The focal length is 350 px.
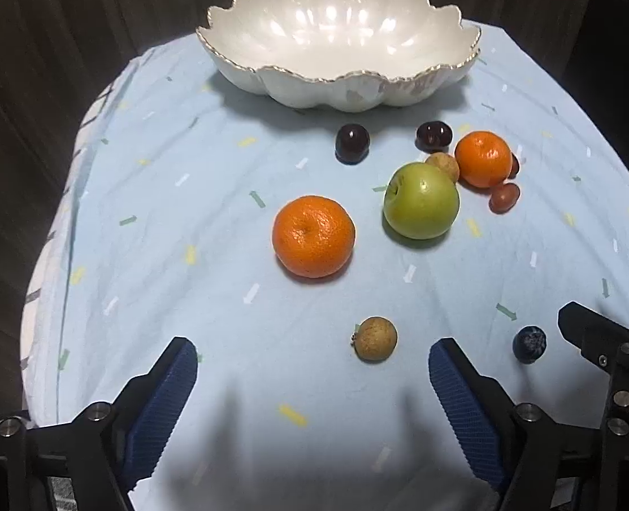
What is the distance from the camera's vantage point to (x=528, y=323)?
187 mm

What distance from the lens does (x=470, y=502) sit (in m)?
0.135

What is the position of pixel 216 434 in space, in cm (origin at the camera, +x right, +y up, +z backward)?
(-5.2, -9.5, -16.2)

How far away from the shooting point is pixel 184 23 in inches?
20.01

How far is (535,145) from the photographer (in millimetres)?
269

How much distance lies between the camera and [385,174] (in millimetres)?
256

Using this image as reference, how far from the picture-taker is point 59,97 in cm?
55.2

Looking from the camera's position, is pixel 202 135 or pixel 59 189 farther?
pixel 59 189

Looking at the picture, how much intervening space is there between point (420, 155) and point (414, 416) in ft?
0.653

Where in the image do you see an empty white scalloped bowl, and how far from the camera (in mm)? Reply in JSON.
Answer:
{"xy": [338, 40], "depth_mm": 366}

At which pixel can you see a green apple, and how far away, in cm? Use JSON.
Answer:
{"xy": [421, 201], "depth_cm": 19.4}

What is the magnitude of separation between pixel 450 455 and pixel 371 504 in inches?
1.90

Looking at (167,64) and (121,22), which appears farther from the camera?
(121,22)

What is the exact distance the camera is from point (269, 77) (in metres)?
0.230

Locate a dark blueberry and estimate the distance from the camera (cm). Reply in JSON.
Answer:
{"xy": [528, 343], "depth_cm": 17.0}

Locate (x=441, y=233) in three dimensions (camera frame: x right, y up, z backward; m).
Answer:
(0.079, 0.014, -0.208)

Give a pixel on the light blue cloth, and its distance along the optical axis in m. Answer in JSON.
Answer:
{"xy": [202, 289], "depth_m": 0.207}

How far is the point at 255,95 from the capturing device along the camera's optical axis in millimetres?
311

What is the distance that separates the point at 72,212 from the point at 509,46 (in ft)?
1.836

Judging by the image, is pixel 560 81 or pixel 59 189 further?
pixel 59 189

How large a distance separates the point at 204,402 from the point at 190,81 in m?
0.327
